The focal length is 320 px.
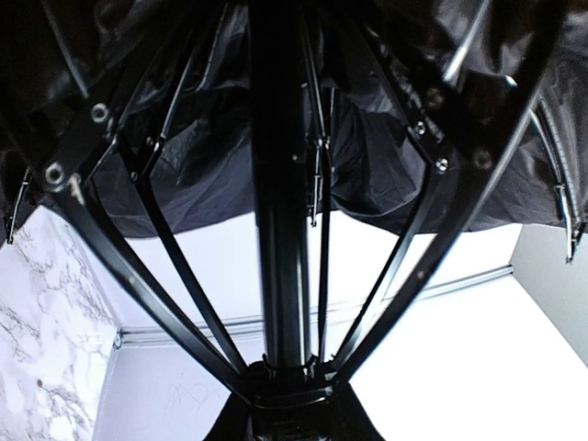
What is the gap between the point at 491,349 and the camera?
0.520 metres

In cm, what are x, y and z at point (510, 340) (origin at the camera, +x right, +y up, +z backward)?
(48.2, -26.2, -52.9)

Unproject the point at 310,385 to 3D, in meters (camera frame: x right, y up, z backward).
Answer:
(0.007, -0.045, -0.077)

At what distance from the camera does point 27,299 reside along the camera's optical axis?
29.0cm

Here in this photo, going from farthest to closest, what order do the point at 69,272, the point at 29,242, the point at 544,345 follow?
the point at 544,345 → the point at 69,272 → the point at 29,242

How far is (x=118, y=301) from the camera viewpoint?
54.5 cm

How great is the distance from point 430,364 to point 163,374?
1.690 feet

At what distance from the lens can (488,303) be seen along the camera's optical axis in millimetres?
628

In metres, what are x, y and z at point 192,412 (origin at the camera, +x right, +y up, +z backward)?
(-0.163, -0.339, -0.464)

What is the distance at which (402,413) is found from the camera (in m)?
0.442

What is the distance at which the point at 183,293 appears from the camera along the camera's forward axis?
1.498 feet

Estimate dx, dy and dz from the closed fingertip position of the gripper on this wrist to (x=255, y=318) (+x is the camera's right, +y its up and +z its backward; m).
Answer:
(-0.064, -0.153, -0.534)

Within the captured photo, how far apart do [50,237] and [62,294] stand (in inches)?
3.32

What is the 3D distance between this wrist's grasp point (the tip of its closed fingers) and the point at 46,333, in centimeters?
39.8

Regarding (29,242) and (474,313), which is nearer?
(29,242)

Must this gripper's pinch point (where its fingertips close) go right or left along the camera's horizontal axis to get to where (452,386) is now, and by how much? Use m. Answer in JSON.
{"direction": "right", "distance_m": 0.304}

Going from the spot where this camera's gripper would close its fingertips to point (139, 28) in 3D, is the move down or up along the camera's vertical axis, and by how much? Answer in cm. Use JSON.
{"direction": "up", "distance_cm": 10.0}

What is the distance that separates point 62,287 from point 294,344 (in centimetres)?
44.9

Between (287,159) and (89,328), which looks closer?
(287,159)

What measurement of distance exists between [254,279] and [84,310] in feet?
1.026

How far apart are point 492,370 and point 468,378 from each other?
6.0 cm

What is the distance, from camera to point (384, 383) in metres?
0.502

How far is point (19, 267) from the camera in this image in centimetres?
28.6

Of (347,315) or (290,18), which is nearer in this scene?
(290,18)

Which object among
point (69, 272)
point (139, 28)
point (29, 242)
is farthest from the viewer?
point (69, 272)

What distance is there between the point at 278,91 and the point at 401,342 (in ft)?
2.034

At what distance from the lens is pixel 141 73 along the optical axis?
0.215ft
